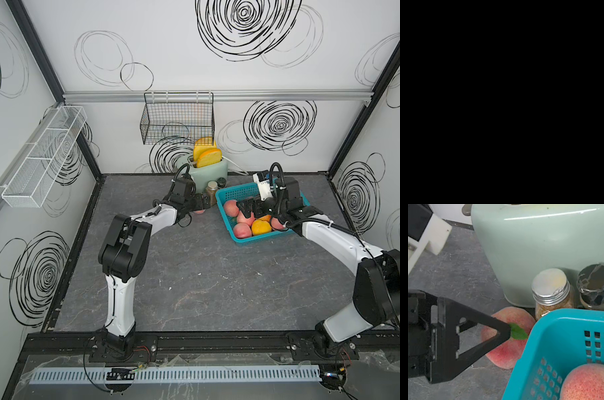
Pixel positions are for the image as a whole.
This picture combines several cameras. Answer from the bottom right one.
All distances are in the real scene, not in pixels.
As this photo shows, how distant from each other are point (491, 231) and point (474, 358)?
0.153 m

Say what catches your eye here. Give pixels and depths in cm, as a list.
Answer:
- dark jar (596,285): 25.3 cm

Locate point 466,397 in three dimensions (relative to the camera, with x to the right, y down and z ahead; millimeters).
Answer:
(-54, 128, 355)

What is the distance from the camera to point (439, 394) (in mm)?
377

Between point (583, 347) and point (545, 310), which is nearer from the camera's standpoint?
point (583, 347)

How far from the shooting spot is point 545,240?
0.291m

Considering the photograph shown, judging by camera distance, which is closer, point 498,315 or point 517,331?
point 517,331

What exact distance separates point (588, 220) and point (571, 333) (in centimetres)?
11.5

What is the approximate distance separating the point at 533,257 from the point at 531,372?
0.144 m

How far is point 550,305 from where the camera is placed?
267mm

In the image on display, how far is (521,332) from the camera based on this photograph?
0.985 feet

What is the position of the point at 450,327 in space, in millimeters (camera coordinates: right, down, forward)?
(-44, 21, 217)

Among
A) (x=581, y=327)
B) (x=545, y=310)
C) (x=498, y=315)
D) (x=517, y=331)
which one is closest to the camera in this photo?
(x=581, y=327)

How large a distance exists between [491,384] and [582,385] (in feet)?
0.539

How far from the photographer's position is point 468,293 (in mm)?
500

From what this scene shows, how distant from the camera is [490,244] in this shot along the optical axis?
0.332 meters

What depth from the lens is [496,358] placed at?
12.41 inches

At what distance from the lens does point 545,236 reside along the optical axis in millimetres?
287
